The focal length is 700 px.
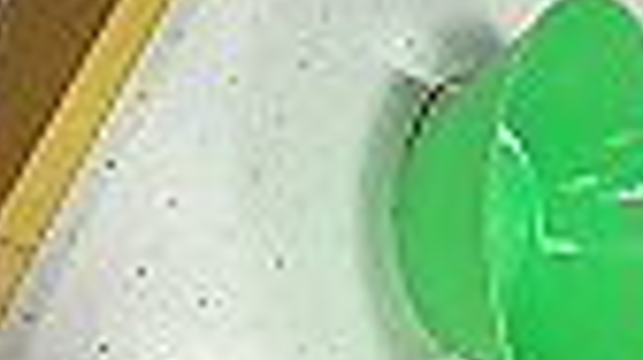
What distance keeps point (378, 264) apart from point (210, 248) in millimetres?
86

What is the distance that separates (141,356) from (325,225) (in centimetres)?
8.9

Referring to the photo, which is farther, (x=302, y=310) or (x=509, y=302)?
(x=509, y=302)

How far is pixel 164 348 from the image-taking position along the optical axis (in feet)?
0.77

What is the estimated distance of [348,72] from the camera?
0.30m

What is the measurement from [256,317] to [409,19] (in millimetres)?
158

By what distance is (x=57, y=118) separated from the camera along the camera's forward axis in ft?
0.64

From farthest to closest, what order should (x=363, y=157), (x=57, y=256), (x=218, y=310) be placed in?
(x=363, y=157) → (x=218, y=310) → (x=57, y=256)

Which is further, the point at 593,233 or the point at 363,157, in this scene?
the point at 593,233

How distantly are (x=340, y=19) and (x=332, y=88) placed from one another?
30mm

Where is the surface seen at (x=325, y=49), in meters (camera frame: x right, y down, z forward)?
(0.002, -0.053, 0.289)

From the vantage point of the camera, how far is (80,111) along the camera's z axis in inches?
7.87

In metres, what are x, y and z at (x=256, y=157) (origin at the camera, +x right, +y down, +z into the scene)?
(-0.024, -0.008, 0.262)

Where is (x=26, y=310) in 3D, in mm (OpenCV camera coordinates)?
(-83, 37, 206)

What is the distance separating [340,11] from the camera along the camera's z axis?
296 millimetres

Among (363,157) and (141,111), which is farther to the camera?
(363,157)

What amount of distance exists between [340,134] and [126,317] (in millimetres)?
115

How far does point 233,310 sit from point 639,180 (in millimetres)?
238

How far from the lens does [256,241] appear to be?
260 mm

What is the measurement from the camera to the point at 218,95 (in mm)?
253

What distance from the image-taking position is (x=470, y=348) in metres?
0.27

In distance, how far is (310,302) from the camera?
27.6cm

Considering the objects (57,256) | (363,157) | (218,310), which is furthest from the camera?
(363,157)
